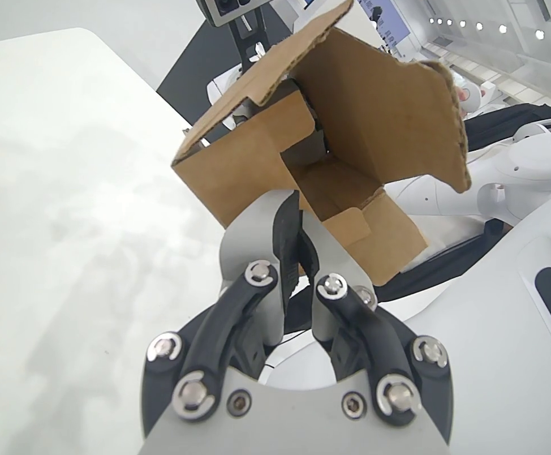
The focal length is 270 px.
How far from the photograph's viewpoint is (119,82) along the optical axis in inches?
22.96

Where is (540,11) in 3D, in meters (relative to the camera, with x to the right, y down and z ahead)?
(4.944, -4.054, 4.058)

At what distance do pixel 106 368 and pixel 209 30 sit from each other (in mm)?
1157

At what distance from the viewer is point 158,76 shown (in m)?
1.705

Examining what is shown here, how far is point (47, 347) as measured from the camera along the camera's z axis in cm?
33.6

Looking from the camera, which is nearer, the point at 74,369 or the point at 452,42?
the point at 74,369

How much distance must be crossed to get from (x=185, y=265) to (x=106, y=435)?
26.0cm

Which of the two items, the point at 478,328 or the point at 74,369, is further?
the point at 74,369

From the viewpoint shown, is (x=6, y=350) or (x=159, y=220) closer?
(x=6, y=350)

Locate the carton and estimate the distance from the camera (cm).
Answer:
[373,111], 11.2 cm

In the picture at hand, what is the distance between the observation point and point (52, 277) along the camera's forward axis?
0.370m

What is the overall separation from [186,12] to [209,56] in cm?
180.3

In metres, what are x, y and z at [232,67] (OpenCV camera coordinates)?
(-0.178, -0.652, 1.073)

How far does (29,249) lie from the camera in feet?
1.193

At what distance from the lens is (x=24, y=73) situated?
1.462 ft

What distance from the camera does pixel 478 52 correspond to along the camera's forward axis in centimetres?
556.5

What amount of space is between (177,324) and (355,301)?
439 mm

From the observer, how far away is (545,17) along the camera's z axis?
4056mm
